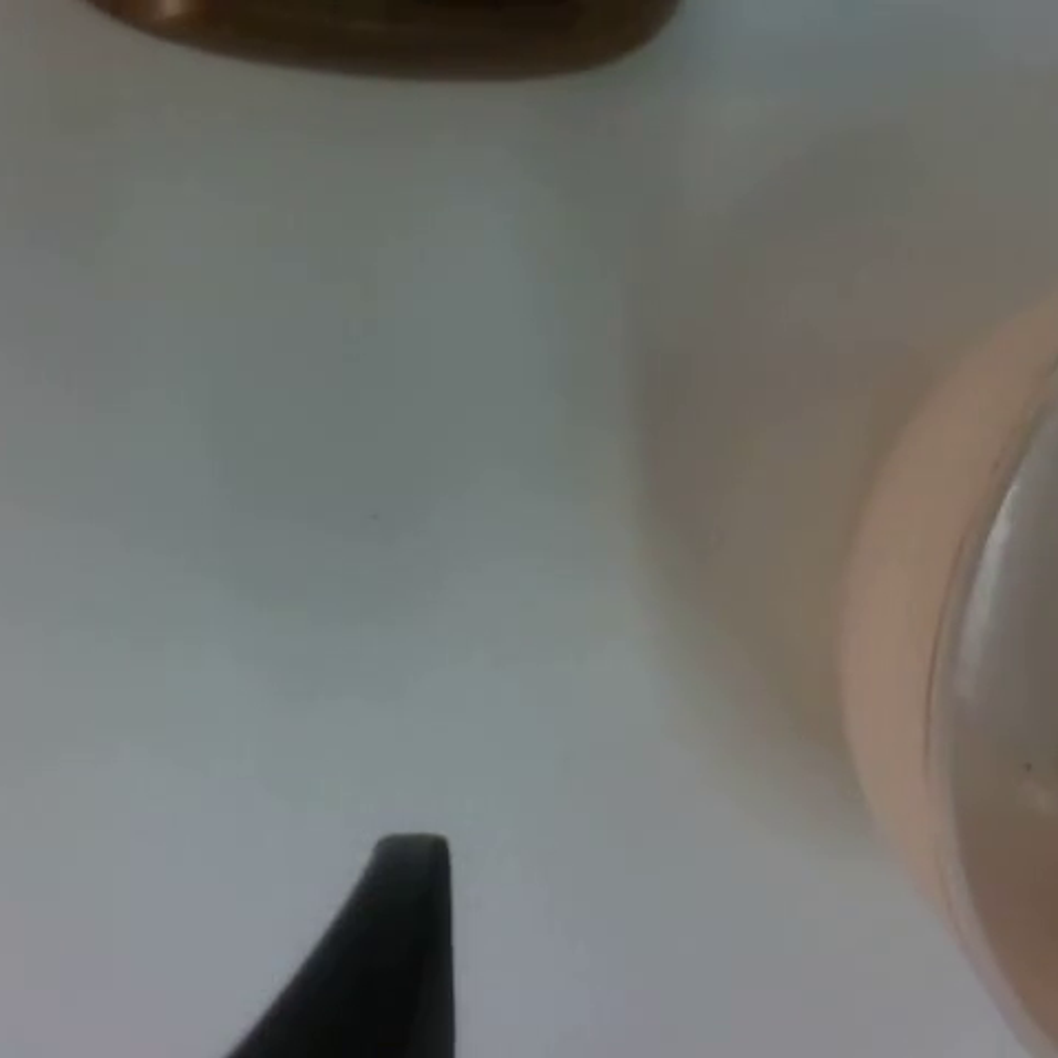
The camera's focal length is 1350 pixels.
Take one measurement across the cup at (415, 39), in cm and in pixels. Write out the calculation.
True size ≈ 7.6 cm
Endpoints: (162, 39), (650, 39)
Size in the image = 650 - 162 = 488 px
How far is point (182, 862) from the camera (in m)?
0.221
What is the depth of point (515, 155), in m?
0.216
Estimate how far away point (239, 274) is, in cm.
20.8
